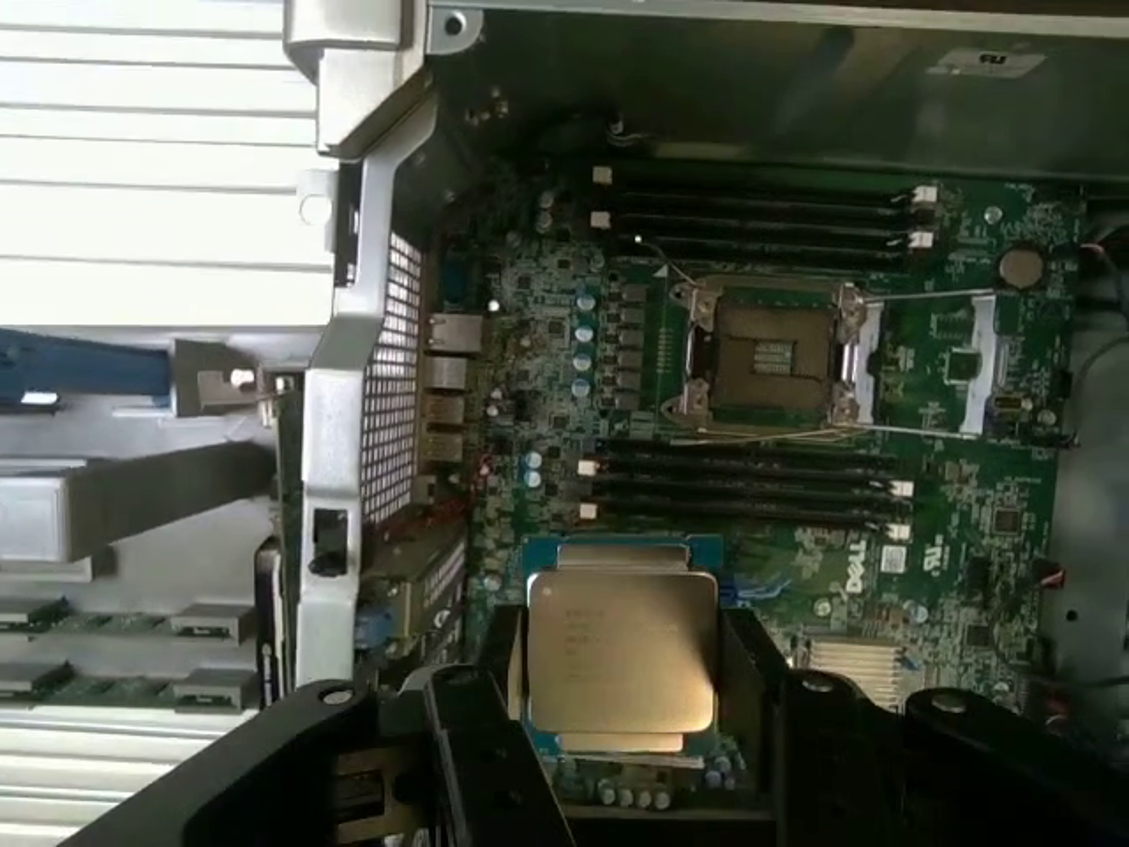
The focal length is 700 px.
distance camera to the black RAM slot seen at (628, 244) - 33.7 centimetres.
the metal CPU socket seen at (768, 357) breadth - 5.5 centimetres.
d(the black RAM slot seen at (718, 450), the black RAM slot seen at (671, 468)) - 2.5 centimetres.
